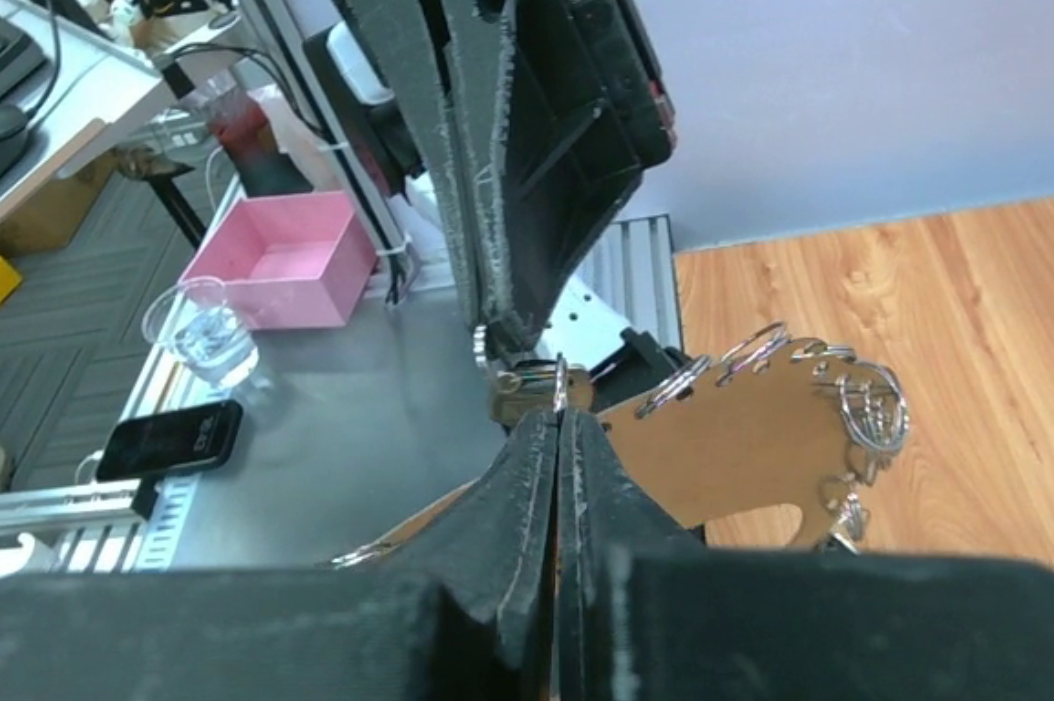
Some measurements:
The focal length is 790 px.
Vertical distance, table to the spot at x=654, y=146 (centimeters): 42.5
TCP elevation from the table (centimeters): 44.1
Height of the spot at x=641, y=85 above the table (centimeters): 44.2
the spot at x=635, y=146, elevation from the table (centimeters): 42.7
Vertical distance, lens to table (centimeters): 56.0
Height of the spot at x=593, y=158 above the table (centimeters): 42.9
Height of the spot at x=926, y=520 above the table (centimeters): 0.0
